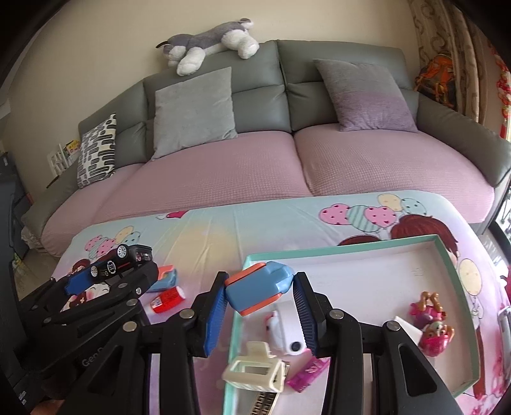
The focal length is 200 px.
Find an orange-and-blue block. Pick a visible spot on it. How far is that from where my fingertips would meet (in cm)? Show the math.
Where the fingertips would meet: at (260, 279), depth ≈ 12.9 cm
Orange-and-blue block: at (252, 289), depth ≈ 10.2 cm
Forward = object depth - fingertip depth = 10.2 - 12.9 = -2.7 cm
Right of the fingertips ≈ -0.5 cm
Down from the fingertips ≈ -0.3 cm
Distance = √(forward² + right² + down²) = √((-2.7)² + (-0.5)² + (-0.3)²) = 2.8 cm
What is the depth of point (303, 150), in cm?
62.8
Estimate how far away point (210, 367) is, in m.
0.181
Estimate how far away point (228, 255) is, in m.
0.301
